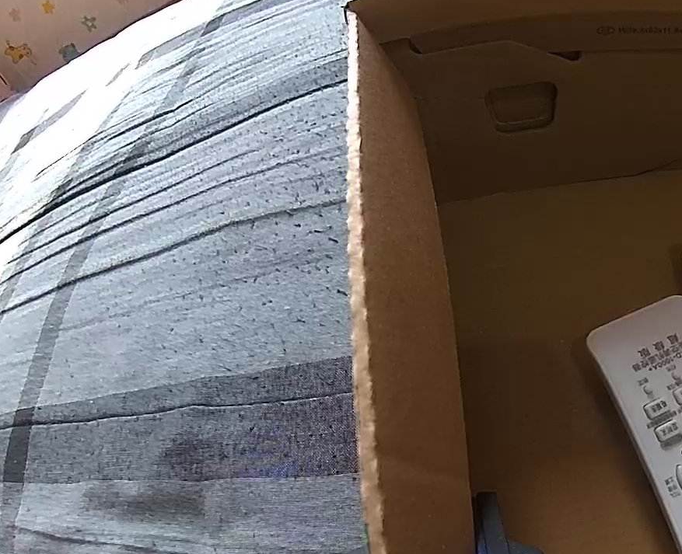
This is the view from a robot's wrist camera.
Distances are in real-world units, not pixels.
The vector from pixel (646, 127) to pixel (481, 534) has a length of 8 inches.
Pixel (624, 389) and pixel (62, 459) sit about 12 inches from each other.
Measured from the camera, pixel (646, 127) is 7 inches away.
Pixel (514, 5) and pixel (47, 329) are 14 inches apart.
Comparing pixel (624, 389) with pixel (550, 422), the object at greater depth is pixel (550, 422).
